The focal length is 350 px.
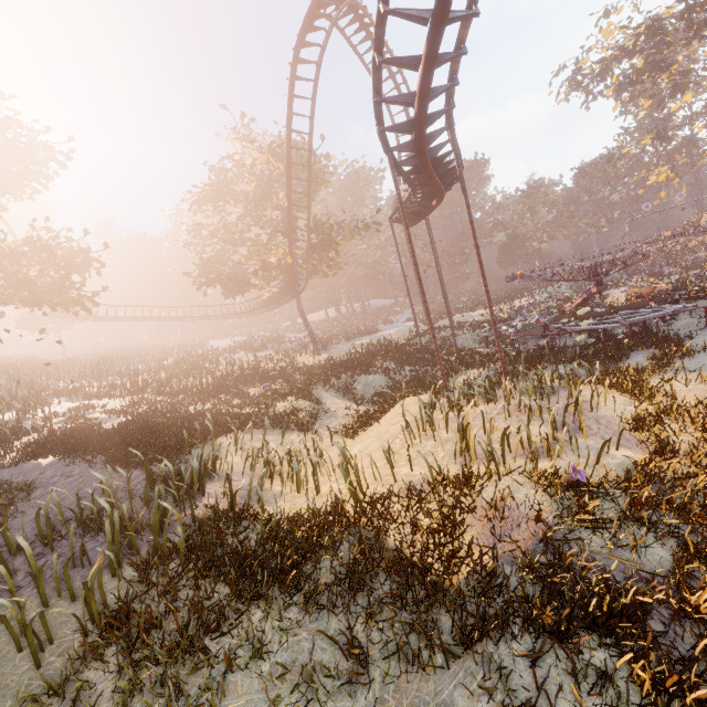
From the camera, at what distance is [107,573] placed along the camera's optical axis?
20.8 ft

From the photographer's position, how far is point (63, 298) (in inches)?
725

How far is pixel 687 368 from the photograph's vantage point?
1177 cm

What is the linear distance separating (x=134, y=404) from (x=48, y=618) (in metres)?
15.9

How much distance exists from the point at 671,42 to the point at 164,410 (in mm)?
50961

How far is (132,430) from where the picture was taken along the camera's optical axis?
1578cm

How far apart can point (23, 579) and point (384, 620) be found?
6.72 meters

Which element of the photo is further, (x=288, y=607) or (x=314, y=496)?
(x=314, y=496)

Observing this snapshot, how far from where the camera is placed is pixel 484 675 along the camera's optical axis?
3.88 metres

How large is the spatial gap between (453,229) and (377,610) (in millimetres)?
77694

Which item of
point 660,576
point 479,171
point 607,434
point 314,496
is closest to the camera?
point 660,576

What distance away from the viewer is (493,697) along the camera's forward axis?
373cm

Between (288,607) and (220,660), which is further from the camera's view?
(288,607)

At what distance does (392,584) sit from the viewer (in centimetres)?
523

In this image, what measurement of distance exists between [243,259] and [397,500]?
2529 cm

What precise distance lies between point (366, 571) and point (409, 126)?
11.3 meters

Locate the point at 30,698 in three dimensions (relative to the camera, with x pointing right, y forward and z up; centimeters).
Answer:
(-375, 410, -401)

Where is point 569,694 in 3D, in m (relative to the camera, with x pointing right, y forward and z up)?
(2.23, 3.65, -3.52)

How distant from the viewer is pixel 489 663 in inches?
149

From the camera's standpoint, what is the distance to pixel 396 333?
1545 inches

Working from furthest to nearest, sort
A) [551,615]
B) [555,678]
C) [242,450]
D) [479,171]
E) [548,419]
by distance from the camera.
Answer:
[479,171] → [242,450] → [548,419] → [551,615] → [555,678]

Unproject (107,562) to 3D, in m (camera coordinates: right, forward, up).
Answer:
(-4.63, 6.66, -3.95)

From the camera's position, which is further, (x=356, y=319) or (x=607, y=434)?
(x=356, y=319)
